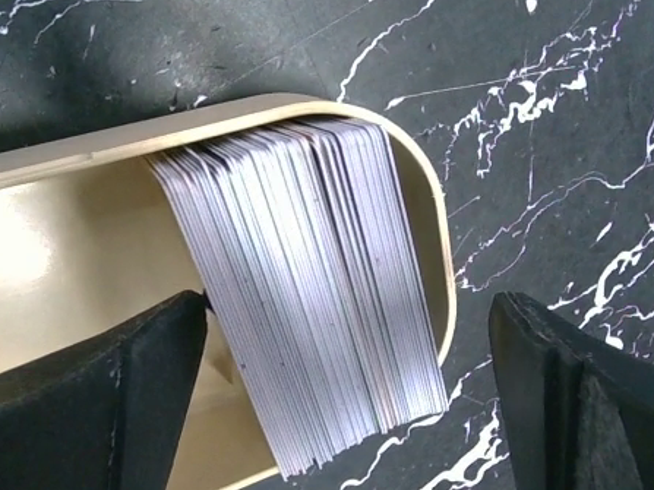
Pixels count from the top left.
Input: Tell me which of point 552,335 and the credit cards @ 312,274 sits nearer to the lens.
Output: Point 552,335.
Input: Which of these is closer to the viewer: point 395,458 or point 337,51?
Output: Point 337,51.
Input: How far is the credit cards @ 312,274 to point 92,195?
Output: 7.4 cm.
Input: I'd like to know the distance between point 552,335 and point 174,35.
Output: 12.9 cm.
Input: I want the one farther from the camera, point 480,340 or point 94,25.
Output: Point 480,340.
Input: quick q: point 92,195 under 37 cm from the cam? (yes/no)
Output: Yes.
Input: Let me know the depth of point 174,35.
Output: 16.5 cm.
